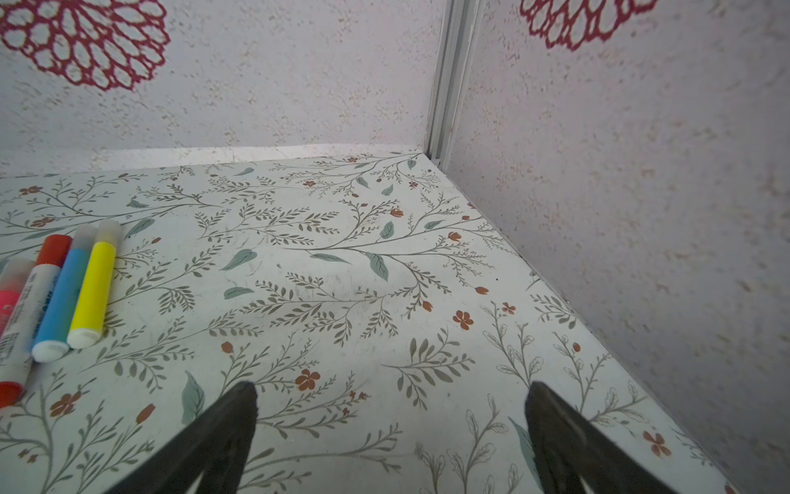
<question>Relative to my fingertips, how far to the side is the yellow pen at column 86, row 330? Tell me briefly.</question>
<answer>It's 0.203 meters left.</answer>
<question>If we only count the gripper's forward direction, how far is the yellow pen at column 86, row 330 from the fingertips? Tell me briefly.</question>
<answer>0.079 meters forward.</answer>
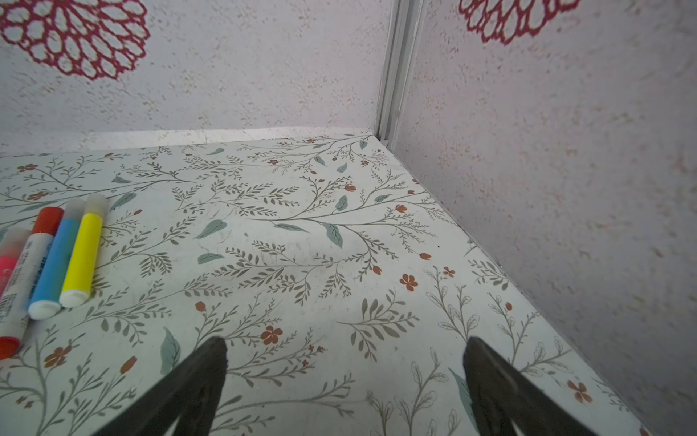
<question>Relative to my fingertips, how far to the side is the yellow pen at column 76, row 291? Tell me briefly.</question>
<answer>It's 0.203 meters left.</answer>
<question>If we only count the gripper's forward direction, how far is the yellow pen at column 76, row 291 from the fingertips? Tell me briefly.</question>
<answer>0.080 meters forward.</answer>
